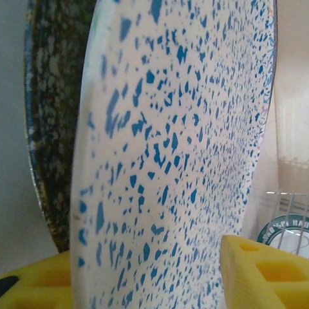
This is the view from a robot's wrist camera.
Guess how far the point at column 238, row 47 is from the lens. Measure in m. 0.170 m
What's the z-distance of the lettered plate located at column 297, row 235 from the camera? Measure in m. 0.467 m
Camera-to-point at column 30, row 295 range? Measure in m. 0.060 m
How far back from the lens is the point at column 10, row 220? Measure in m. 0.088 m
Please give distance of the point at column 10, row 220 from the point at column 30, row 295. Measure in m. 0.035 m
